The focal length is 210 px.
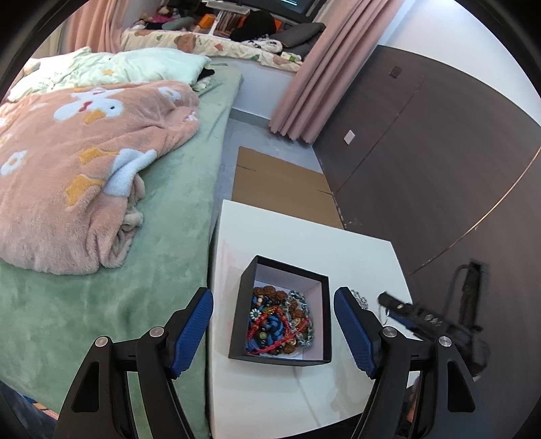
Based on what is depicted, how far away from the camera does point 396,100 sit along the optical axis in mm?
882

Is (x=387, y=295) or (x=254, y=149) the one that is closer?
(x=387, y=295)

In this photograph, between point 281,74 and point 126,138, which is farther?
point 281,74

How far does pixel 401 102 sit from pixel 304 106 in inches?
29.81

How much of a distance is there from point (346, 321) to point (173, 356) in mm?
78

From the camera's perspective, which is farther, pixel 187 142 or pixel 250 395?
pixel 187 142

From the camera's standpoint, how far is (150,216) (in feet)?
0.91

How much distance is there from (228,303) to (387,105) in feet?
4.45

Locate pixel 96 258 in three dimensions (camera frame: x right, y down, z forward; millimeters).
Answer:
(-210, 28, 181)

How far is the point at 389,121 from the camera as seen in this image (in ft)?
3.11

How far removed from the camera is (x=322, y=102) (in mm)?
1388

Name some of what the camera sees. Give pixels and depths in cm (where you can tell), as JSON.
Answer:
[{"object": "pink duck blanket", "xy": [77, 162]}, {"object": "silver chain", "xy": [358, 299]}, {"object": "white table", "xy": [354, 249], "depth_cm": 42.8}, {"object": "black jewelry box", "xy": [282, 361], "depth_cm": 19.5}]

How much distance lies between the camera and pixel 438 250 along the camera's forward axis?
0.64 metres

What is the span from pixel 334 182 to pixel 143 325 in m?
1.42

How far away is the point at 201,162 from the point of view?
1.326 feet

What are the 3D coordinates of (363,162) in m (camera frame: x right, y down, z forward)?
(0.559, -0.449, 1.142)

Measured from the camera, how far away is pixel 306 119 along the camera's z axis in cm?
146.3

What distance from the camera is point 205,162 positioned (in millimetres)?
410
